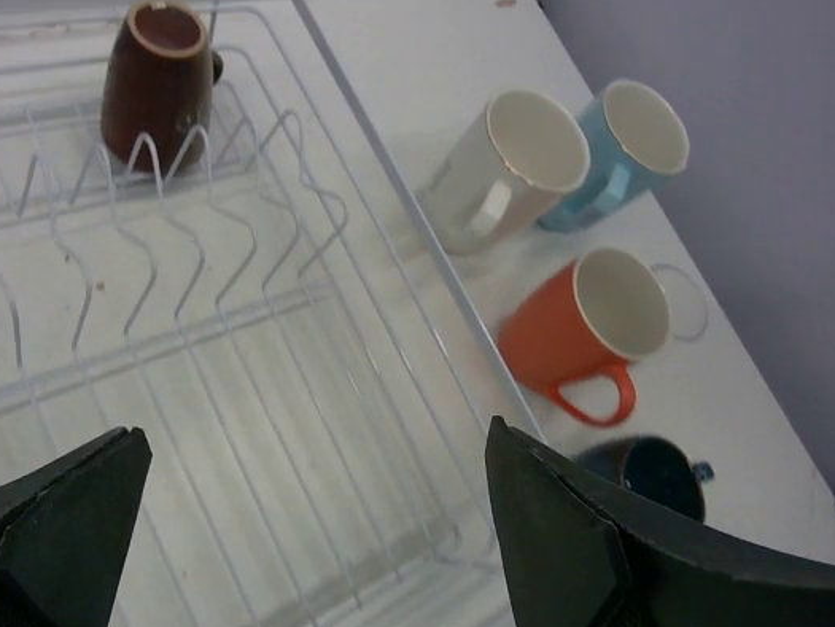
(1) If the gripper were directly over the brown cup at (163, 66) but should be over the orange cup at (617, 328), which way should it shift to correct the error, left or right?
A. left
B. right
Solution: B
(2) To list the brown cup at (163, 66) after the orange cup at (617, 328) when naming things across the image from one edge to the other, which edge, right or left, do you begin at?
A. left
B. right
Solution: B
